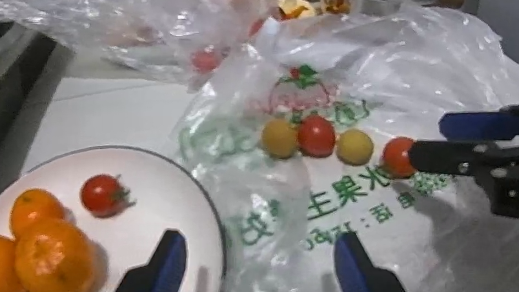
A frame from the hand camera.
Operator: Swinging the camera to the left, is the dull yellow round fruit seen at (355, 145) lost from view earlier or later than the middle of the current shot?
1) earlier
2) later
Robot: 1)
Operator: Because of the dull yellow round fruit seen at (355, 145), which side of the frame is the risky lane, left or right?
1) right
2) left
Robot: 1)
